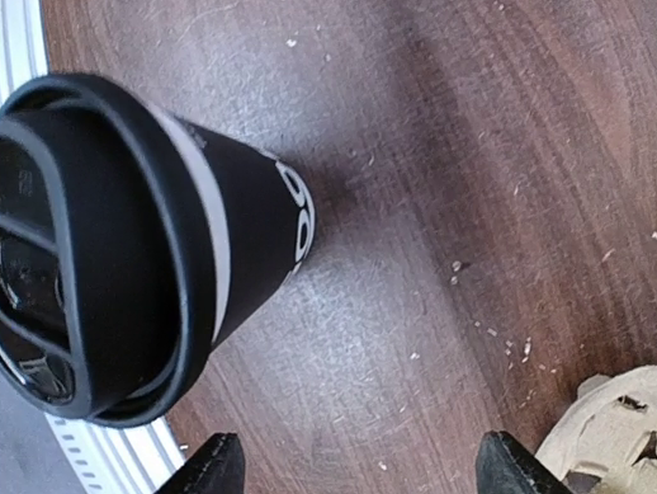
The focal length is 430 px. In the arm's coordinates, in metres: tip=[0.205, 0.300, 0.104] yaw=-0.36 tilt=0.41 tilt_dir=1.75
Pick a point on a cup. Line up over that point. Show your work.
Cup: at (124, 233)
Going straight down, the gripper lands at: (405, 339)
Offset right in the picture ≈ -0.036 m
Offset up in the picture ≈ 0.056 m
Picture right, in the arm's axes = (cos(yaw), sin(yaw)) = (cos(-0.36), sin(-0.36)) = (0.936, -0.352)
Picture up, in the arm's axes = (-sin(yaw), cos(yaw)) = (0.352, 0.936)
Move = offset right × picture right + offset up × picture up = -0.036 × (0.936, -0.352) + 0.056 × (0.352, 0.936) = (-0.014, 0.065) m
Goal = tip + move = (0.205, 0.300) + (-0.014, 0.065) = (0.191, 0.365) m
Distance to move = √((-0.014)² + 0.065²) = 0.066 m
Lined up to begin with (within 0.02 m)? 0.066 ≥ 0.02, so no
